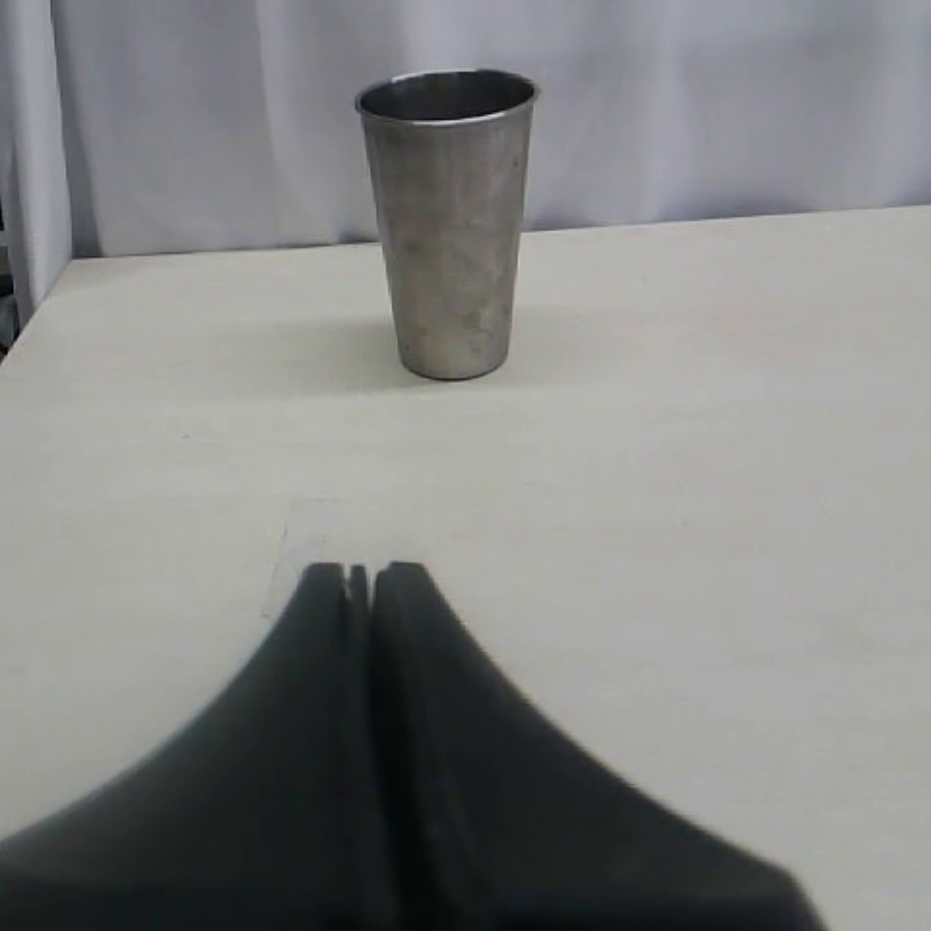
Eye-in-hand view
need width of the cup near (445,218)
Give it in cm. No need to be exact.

Best guess: 7cm.

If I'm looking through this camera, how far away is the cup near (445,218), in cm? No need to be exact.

Looks like 46cm.

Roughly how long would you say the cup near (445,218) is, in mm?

I'd guess 159mm.

